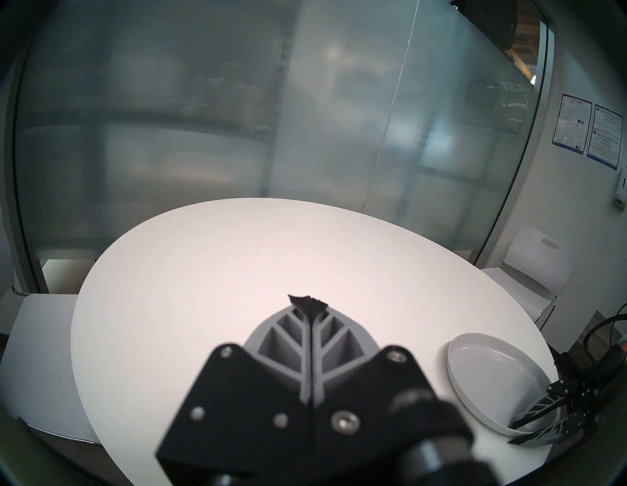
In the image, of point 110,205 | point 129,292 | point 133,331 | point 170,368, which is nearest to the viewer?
point 170,368

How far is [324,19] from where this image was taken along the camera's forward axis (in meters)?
0.70

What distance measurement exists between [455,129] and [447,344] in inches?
46.72

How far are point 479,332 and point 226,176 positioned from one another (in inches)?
33.67

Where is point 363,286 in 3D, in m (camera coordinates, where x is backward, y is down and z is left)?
(-0.453, 0.086, -0.098)

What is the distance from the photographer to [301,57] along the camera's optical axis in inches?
29.05

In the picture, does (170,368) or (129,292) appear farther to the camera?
(129,292)

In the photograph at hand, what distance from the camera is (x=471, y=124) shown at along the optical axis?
115.5 centimetres

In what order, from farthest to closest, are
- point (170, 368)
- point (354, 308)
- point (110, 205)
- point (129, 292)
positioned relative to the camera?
point (110, 205) → point (354, 308) → point (129, 292) → point (170, 368)

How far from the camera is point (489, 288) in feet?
1.85

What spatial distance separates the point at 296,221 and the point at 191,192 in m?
0.42

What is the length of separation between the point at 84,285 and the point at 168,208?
1.937 ft

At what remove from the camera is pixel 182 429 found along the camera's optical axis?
0.159 ft

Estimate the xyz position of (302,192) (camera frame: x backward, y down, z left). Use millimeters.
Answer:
(-984, -203, 37)

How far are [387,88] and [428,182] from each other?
0.54 m

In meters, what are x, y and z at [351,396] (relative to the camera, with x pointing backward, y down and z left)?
(-0.060, 0.042, -0.011)

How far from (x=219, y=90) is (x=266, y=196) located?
1.303 ft

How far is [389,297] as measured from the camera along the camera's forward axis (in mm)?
437

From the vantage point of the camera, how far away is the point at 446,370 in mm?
301

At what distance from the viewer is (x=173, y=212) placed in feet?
1.83

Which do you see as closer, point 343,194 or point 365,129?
point 365,129

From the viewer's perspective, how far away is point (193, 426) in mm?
50

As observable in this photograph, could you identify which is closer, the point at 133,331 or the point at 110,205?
the point at 133,331
